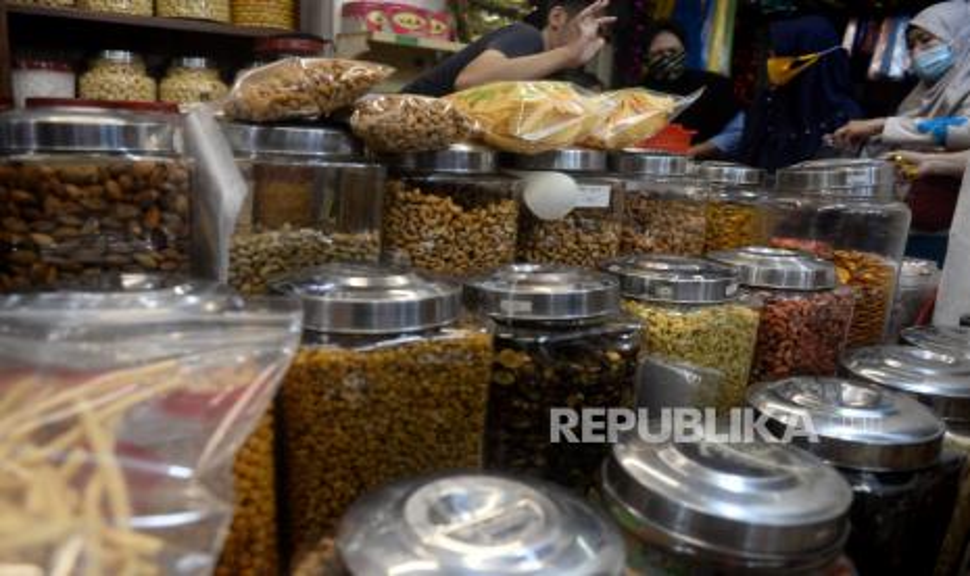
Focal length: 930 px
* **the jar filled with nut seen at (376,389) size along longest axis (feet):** 0.8
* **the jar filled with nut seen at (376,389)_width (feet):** 0.5
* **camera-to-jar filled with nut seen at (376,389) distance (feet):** 2.4
